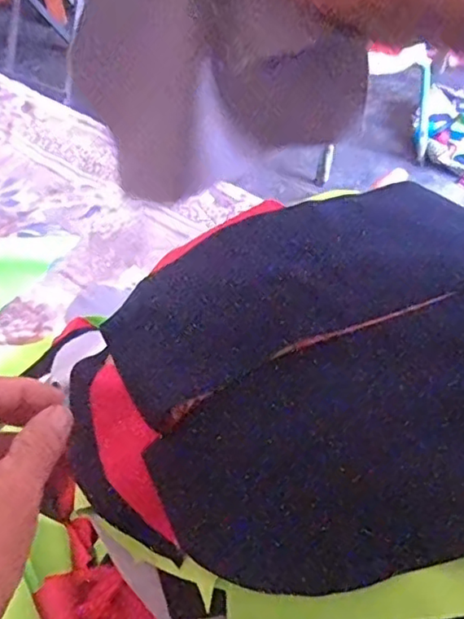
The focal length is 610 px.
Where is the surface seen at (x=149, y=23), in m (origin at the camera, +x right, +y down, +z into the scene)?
(-0.040, -0.138, 0.290)

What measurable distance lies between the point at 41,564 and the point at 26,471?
0.957 feet

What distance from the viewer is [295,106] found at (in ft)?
1.037

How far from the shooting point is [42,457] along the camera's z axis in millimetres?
267

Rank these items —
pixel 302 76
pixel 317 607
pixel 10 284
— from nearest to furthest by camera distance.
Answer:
pixel 317 607 → pixel 302 76 → pixel 10 284

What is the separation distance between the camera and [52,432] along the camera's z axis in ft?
0.923

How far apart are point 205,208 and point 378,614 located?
2.529 feet

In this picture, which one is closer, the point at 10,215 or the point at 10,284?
the point at 10,284

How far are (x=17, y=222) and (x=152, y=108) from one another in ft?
2.303

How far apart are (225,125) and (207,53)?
0.126 ft

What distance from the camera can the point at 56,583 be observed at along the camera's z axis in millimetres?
468

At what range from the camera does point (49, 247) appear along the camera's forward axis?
0.913m

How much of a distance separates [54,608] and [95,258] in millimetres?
537

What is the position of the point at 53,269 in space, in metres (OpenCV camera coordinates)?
(-0.261, -0.059, 0.880)

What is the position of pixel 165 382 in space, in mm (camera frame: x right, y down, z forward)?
(-38, 41, 341)

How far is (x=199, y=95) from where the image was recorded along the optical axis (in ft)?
1.009

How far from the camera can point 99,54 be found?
12.08 inches

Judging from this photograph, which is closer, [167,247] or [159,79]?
[159,79]

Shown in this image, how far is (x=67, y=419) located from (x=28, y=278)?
620mm

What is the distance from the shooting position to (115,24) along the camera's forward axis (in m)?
0.295

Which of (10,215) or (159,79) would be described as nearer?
(159,79)

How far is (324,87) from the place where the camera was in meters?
0.307

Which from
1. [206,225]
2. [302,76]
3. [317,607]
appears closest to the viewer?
[317,607]
